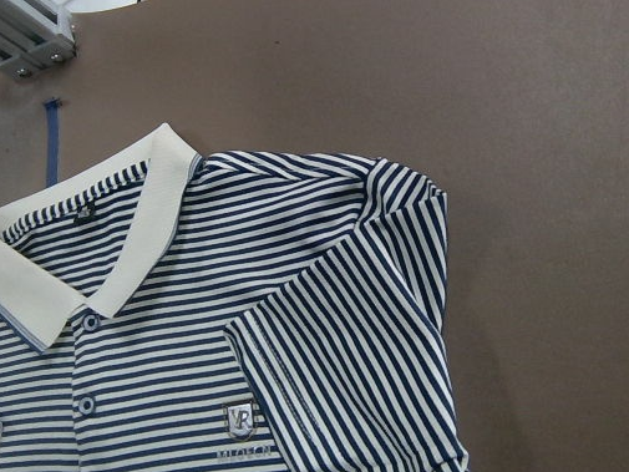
The camera is separated from the spot at pixel 627,162 by 27.8 centimeters.
The camera is separated from the spot at pixel 529,97 by 30.4 centimeters.
The camera depth at the spot at pixel 486,136 is 30.8 centimeters.
